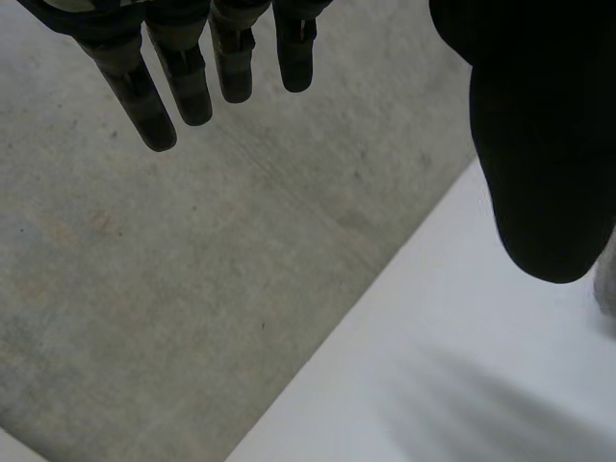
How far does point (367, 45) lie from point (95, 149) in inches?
19.75

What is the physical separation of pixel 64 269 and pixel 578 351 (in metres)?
0.66

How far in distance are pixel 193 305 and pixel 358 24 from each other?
57.8cm

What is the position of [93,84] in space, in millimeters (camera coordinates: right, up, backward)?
(-343, 240, -597)

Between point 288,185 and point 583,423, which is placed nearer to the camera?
point 583,423

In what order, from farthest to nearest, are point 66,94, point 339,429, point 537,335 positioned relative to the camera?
point 66,94 → point 339,429 → point 537,335

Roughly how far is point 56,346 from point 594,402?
2.205ft

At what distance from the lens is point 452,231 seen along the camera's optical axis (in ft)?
1.85

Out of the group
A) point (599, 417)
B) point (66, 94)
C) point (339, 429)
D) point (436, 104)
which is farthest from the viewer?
point (436, 104)

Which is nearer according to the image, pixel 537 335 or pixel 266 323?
pixel 537 335

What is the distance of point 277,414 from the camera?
598mm

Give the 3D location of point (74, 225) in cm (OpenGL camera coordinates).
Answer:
(-36.8, 1.3, -58.9)

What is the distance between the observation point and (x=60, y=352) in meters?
0.58

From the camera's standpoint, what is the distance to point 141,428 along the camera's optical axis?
1.985 ft

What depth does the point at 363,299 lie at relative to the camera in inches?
26.09

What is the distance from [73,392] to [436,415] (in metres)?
0.55

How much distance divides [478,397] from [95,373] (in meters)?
0.56

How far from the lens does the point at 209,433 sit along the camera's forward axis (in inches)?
24.63

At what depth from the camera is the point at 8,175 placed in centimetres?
57.2

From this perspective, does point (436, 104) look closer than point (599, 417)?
No

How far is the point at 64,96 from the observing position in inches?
23.18

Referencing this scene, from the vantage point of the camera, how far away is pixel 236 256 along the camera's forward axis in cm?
63.8

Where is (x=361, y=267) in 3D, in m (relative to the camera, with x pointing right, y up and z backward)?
(0.094, -0.059, -0.682)
